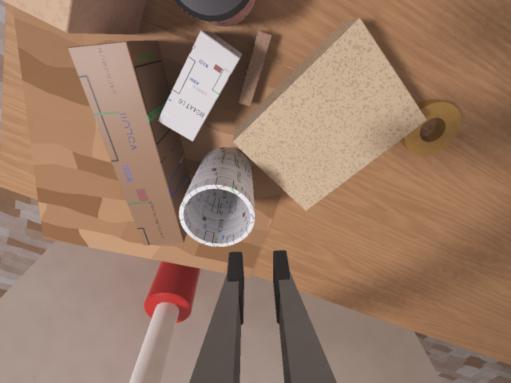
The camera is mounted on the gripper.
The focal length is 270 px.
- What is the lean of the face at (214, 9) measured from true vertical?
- 90 deg
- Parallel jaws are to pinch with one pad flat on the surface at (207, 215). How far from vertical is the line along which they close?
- 88 deg
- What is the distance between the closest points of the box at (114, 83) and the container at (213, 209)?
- 1.4 centimeters
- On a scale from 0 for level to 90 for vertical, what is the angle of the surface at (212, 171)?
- 89 deg
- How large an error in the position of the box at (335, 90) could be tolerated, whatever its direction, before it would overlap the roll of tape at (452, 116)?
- 0.7 centimeters
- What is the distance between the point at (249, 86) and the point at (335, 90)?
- 9.8 centimeters
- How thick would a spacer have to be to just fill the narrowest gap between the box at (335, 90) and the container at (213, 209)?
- 1.5 centimeters
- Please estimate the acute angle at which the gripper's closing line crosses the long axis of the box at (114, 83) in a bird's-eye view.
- 87 deg
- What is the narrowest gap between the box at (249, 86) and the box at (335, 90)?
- 0.9 centimeters
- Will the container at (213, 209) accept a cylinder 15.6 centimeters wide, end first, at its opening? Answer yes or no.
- no
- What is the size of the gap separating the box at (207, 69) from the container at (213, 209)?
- 3.6 centimeters
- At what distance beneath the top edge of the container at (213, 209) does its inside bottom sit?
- 11.3 centimeters
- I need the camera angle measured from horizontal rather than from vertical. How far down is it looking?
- 60 deg
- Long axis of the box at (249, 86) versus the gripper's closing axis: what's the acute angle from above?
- 71 deg
